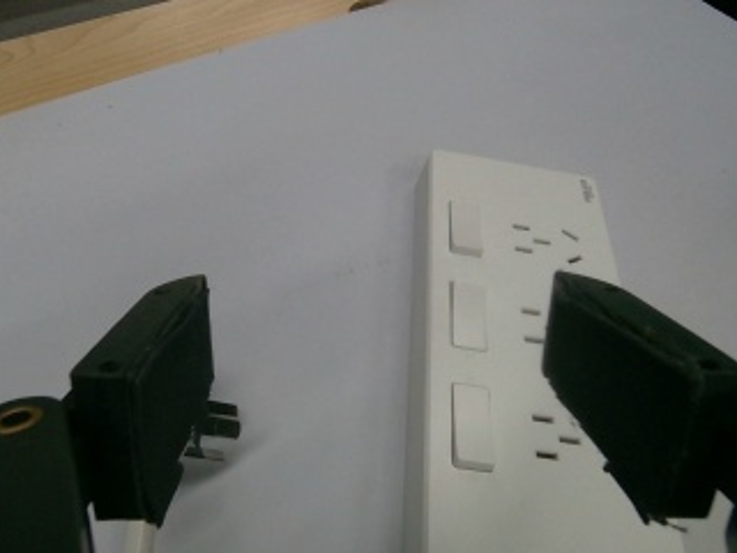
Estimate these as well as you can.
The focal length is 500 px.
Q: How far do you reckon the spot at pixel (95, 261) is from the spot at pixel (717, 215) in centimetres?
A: 33.0
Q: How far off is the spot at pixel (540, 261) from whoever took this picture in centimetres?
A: 22.3
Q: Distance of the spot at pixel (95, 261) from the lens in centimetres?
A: 20.9
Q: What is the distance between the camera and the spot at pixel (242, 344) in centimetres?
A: 20.2
